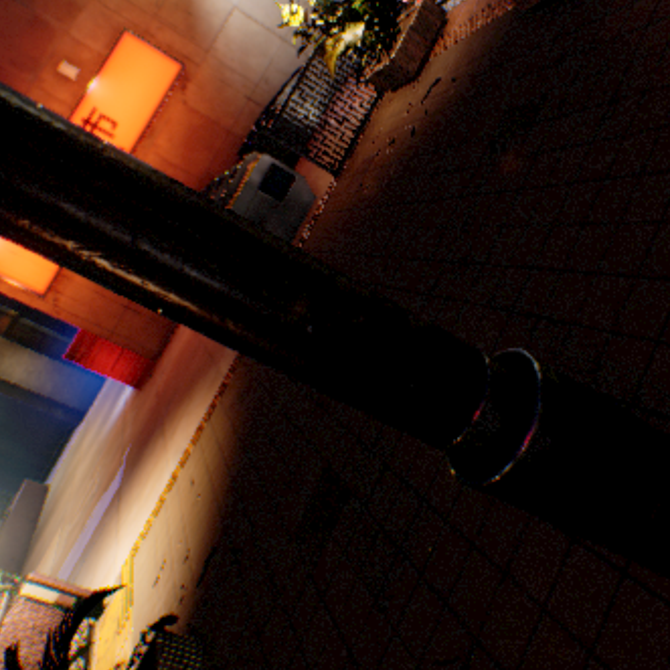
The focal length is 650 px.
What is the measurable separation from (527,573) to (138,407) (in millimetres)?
14633

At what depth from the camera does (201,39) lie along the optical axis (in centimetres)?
1649

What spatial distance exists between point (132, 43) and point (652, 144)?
15.7 meters

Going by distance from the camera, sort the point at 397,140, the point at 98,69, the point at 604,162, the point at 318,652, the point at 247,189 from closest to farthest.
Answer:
the point at 604,162 < the point at 318,652 < the point at 397,140 < the point at 247,189 < the point at 98,69

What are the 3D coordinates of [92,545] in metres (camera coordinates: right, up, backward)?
(-4.25, -3.61, -12.66)

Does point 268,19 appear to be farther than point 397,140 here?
Yes

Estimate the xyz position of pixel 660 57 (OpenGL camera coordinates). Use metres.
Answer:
(1.92, 1.64, -3.47)

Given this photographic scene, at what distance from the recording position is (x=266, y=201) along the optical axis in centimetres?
985

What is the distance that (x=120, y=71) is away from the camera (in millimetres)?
15926

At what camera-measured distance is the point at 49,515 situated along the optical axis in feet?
73.9

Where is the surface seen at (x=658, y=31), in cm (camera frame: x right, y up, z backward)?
(199, 187, -360)

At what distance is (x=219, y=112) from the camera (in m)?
16.9

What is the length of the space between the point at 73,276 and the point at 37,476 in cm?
3085

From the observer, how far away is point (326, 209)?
29.8ft

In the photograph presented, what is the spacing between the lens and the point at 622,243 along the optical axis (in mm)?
3112

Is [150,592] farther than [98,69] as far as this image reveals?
No

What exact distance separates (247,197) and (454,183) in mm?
5027

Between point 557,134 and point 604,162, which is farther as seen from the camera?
point 557,134

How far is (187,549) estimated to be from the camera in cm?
734

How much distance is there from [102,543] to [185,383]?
287 centimetres

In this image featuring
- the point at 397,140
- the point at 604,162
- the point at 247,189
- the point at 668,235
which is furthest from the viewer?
the point at 247,189

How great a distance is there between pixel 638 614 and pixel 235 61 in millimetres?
17157

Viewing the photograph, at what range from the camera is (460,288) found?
4.45 metres
